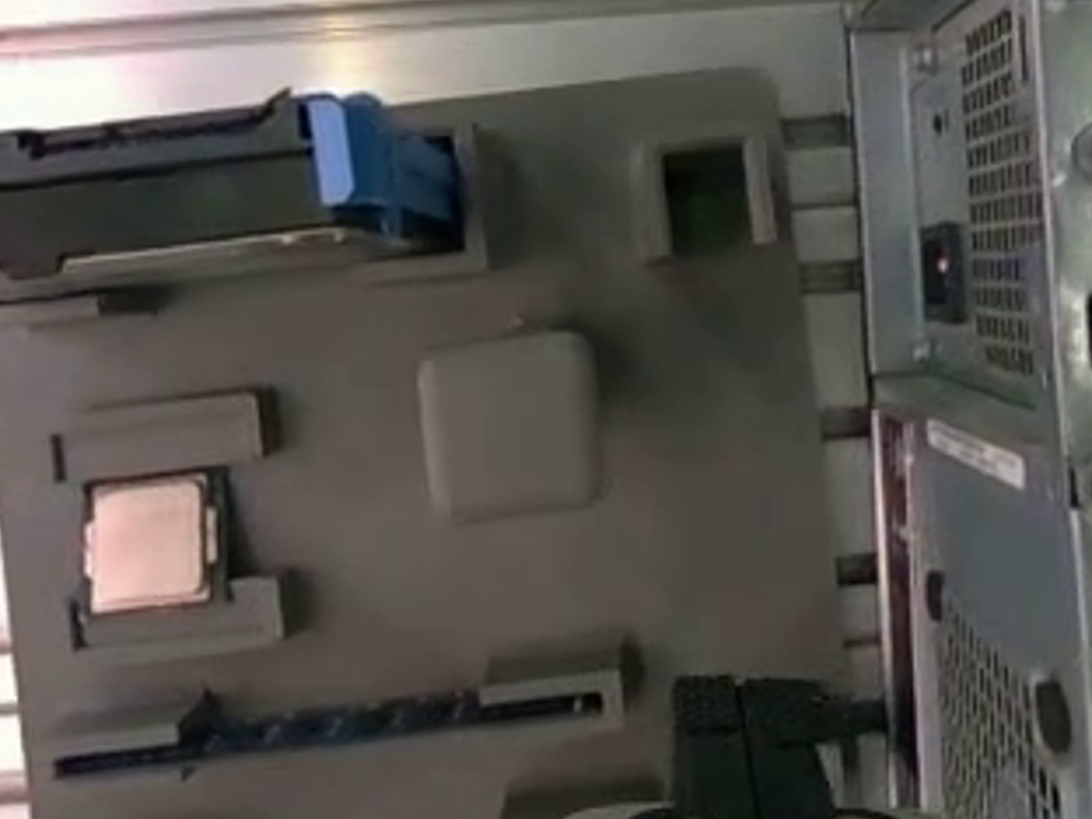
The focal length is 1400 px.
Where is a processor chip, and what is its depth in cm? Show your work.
Pixel: (152, 526)
Endpoints: (86, 550), (215, 538)
Apparent size = sqrt((215 - 86)**2 + (550 - 538)**2) = 130 px
True size ~ 3.3 cm
Depth = focal length * true size / apparent size = 1400 * 3.3 / 130 = 35.5 cm
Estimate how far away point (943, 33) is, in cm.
32.7
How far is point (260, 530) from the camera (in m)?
0.364
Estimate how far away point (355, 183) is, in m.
0.212
